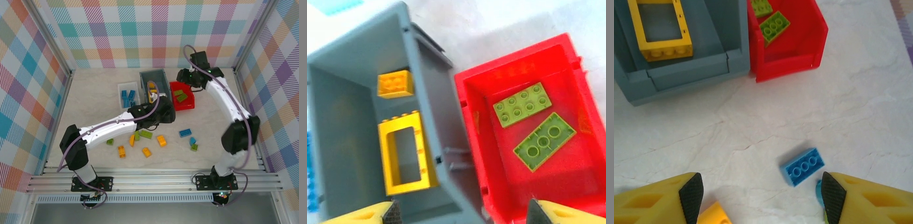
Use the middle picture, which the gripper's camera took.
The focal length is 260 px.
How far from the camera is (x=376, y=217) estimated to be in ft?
0.25

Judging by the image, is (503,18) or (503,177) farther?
(503,18)

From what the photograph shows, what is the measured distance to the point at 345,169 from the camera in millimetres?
303

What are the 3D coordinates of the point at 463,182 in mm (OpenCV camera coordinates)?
(6, 67, 242)

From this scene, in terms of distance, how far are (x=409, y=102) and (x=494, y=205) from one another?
20.1 cm

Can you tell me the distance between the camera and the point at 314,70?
31.5 centimetres

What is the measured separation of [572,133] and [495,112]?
0.09m

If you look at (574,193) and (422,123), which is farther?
(422,123)

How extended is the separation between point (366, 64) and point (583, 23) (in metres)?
0.28

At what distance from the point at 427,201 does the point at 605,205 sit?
21.1 cm

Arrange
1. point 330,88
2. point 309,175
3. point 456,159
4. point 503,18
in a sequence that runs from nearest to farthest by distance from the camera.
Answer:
point 456,159 < point 330,88 < point 503,18 < point 309,175

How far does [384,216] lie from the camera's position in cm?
7.6

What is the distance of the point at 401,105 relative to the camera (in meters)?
0.38

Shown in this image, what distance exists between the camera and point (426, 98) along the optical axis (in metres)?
0.24

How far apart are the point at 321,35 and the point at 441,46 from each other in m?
0.26

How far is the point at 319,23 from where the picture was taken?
489 millimetres

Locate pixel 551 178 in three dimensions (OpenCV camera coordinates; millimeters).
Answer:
(109, 76, 291)

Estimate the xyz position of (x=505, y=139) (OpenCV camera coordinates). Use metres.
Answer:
(0.061, 0.034, 0.316)

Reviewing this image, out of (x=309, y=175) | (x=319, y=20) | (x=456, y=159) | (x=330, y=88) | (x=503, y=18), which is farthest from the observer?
(x=319, y=20)

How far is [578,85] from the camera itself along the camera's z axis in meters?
0.23

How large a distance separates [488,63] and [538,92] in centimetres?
7.7

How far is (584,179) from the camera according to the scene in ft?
0.91
